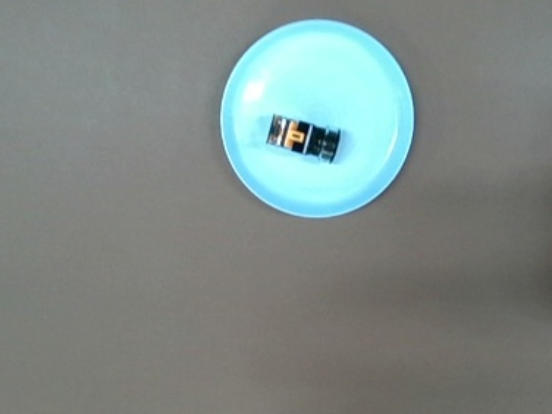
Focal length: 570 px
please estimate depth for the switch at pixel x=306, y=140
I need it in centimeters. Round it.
About 53 centimeters
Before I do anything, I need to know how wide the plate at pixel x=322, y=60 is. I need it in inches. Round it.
About 7 inches
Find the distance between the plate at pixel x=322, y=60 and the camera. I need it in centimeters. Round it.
About 54 centimeters
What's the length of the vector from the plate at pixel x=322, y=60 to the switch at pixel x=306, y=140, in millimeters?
About 82 millimeters
